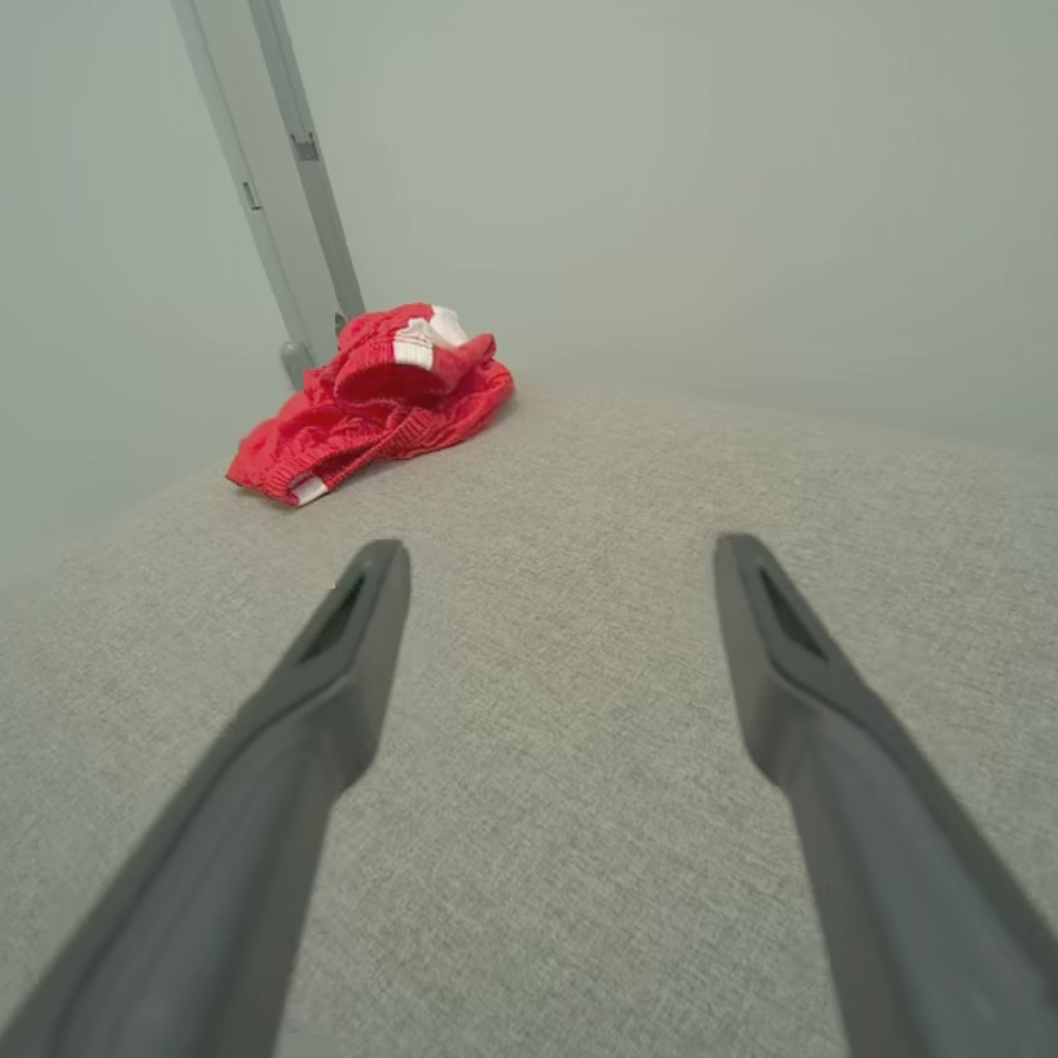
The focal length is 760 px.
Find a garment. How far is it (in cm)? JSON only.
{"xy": [380, 400], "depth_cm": 44.0}
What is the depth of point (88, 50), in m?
0.832
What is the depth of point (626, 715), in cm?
25.4
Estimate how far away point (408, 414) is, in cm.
44.4
